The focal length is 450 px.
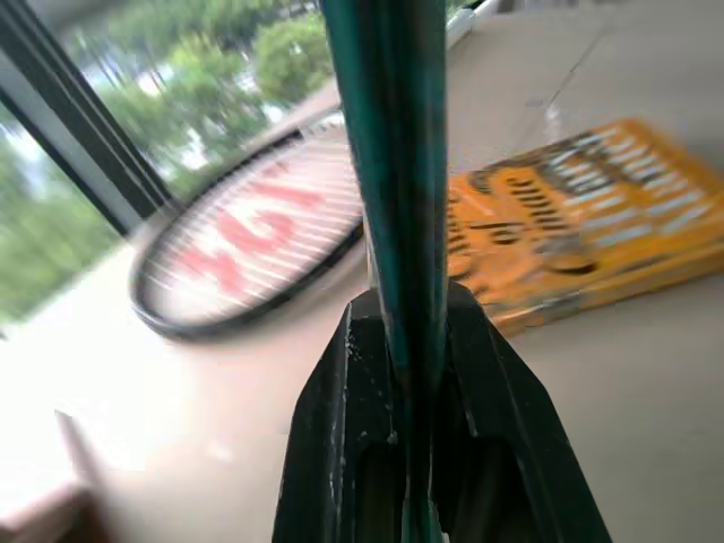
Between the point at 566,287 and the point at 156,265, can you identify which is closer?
the point at 566,287

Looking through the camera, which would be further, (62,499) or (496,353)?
(62,499)

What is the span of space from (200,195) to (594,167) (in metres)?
0.370

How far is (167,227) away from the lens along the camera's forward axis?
0.443 meters

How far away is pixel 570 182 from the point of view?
1.032 feet

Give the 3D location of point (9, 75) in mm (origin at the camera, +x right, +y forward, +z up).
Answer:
(-661, 824, 371)

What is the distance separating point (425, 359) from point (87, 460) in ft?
1.030

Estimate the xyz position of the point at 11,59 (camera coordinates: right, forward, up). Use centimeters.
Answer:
(-64.2, 80.6, 39.2)

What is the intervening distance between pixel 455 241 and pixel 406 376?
0.245 m

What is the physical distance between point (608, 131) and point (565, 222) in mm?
113

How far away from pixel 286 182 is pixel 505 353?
0.407 meters

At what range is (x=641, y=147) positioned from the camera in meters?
0.323

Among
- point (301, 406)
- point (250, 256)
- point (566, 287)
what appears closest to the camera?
point (301, 406)

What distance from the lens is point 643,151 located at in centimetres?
32.0

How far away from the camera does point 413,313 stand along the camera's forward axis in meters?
0.060

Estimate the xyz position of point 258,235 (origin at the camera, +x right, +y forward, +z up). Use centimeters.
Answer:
(-9.3, 39.9, 3.3)

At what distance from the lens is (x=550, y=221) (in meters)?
0.292

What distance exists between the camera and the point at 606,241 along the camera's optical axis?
0.270m

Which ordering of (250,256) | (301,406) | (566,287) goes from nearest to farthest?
(301,406) → (566,287) → (250,256)

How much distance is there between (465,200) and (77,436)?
322 mm

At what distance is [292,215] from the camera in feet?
1.334

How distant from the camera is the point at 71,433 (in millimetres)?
310

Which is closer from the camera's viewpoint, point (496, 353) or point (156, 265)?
point (496, 353)
